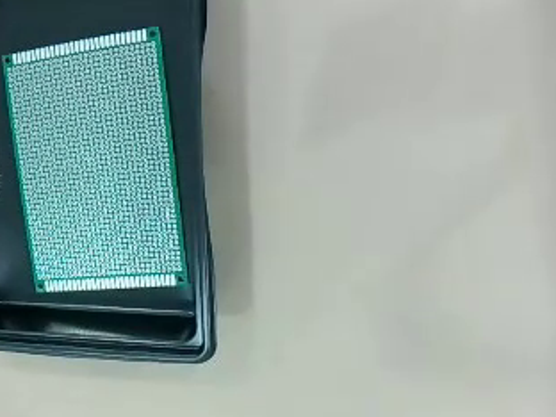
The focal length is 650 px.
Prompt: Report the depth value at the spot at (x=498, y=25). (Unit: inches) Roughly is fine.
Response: 10 in.

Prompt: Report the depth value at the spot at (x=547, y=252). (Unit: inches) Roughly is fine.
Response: 11 in.

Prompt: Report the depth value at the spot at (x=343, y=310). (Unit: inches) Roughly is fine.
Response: 11 in.

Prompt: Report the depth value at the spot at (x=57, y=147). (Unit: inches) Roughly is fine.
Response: 11 in.

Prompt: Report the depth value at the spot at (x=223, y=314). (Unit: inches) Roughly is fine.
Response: 12 in.

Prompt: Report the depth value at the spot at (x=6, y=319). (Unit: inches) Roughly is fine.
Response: 11 in.

